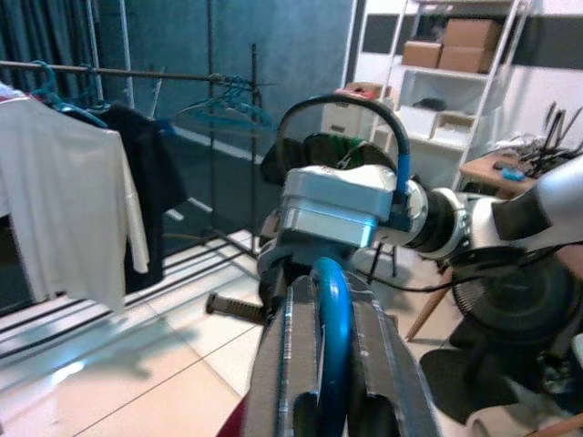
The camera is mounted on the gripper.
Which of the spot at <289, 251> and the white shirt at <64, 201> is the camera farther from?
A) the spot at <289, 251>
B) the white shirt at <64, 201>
B
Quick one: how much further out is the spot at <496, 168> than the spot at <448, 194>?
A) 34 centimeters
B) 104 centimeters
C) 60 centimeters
B
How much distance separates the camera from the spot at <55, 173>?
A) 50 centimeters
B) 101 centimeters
B
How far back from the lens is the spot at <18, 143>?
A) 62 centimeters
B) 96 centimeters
B
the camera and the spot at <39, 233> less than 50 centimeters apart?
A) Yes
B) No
B
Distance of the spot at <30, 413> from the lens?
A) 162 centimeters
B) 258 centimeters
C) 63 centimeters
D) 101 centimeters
D
